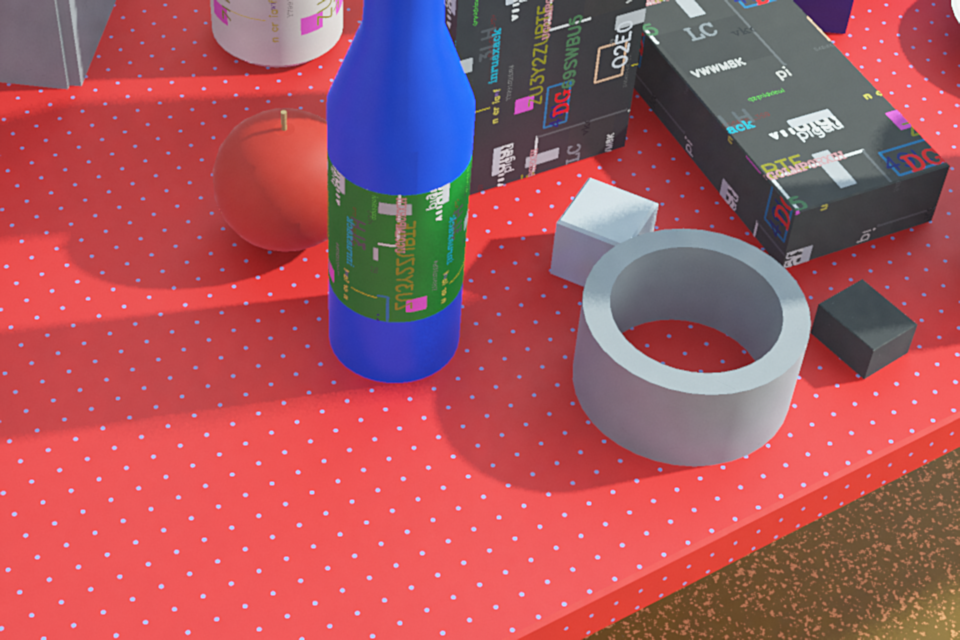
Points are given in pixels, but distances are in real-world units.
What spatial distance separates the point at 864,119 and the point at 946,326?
11.5 centimetres

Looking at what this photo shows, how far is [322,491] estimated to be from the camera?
2.442ft

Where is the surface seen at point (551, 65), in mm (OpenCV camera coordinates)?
(34, -122, 838)

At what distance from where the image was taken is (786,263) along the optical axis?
849 millimetres

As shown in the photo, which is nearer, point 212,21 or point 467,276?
point 467,276

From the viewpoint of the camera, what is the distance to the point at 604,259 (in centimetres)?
78.1

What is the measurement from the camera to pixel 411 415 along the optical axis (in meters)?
0.776

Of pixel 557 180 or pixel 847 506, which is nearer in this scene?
pixel 557 180

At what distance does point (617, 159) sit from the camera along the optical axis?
90.0 cm

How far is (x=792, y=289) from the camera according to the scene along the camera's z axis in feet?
2.543

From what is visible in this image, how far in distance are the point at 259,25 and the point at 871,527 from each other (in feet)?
3.406

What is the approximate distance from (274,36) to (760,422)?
0.337 meters

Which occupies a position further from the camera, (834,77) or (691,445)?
(834,77)

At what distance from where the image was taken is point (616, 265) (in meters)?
0.779

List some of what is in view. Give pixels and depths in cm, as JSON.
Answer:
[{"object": "block", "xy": [863, 328], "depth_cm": 79.9}, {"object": "box", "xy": [784, 126], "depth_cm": 86.6}]

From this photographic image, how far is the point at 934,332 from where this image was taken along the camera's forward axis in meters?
0.829

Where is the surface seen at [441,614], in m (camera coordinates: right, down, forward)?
(-0.015, 0.118, 0.705)

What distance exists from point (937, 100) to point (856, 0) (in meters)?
0.093
